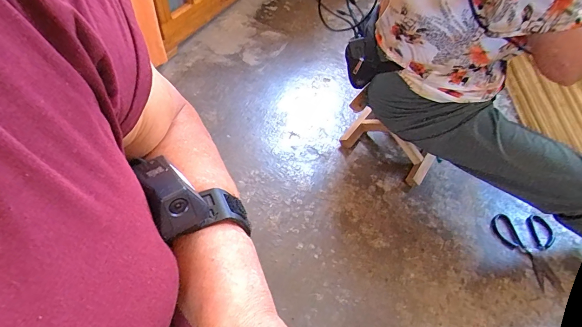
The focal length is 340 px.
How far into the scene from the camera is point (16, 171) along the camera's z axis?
0.13 metres

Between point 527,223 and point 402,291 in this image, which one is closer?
point 402,291

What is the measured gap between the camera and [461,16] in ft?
1.86

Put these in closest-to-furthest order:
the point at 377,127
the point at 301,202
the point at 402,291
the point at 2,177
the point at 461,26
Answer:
the point at 2,177 < the point at 461,26 < the point at 402,291 < the point at 301,202 < the point at 377,127

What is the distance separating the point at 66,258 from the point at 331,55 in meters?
1.21

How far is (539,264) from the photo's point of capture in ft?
2.59

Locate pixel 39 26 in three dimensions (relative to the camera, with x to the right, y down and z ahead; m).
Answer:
(-0.104, -0.057, 0.142)

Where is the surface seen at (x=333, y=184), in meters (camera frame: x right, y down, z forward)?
(0.112, 0.055, 0.899)

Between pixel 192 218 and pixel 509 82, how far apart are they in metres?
0.88

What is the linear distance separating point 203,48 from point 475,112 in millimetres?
941

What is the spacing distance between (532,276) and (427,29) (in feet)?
1.97

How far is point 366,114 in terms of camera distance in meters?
1.00

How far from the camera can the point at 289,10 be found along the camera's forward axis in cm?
140.0

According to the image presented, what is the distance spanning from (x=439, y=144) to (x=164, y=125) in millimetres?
624

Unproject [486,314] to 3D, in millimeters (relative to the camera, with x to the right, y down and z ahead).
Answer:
(408, 316, 721)

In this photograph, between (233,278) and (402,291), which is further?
(402,291)

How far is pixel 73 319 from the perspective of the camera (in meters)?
0.14

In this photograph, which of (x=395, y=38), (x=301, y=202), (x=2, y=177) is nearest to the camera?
(x=2, y=177)

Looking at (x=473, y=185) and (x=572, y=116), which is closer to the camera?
(x=572, y=116)

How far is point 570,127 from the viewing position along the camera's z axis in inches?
30.37

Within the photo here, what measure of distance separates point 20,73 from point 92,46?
3.5 centimetres

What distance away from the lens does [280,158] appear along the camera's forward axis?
94.4 cm

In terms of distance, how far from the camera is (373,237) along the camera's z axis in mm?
810
